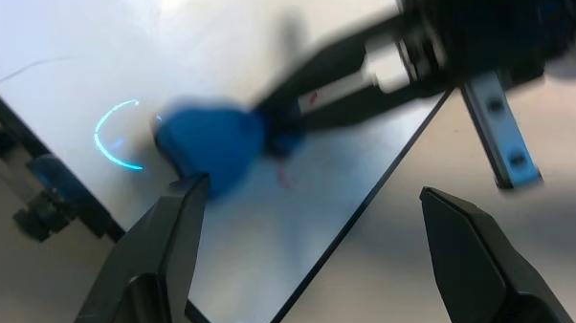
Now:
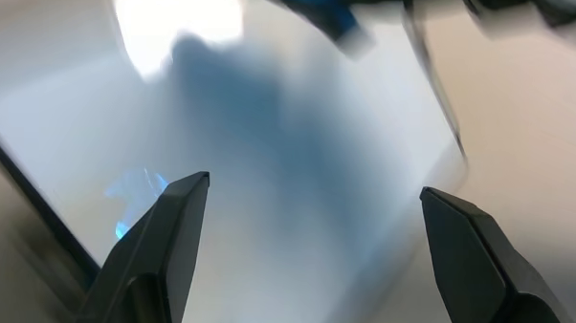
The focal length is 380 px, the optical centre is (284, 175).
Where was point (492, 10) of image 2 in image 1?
moved
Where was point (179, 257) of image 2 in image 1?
on the gripper
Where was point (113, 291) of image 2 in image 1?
on the gripper
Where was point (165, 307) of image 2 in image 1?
on the gripper
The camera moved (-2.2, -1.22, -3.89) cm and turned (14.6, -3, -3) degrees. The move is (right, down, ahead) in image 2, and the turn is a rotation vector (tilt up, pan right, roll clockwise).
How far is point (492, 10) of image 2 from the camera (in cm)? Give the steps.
In image 1: it moved, so can't triangulate
Estimated depth ≈ 16.7 cm
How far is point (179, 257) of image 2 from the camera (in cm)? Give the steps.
In image 1: it moves with the camera, so can't triangulate
Estimated depth ≈ 9.0 cm
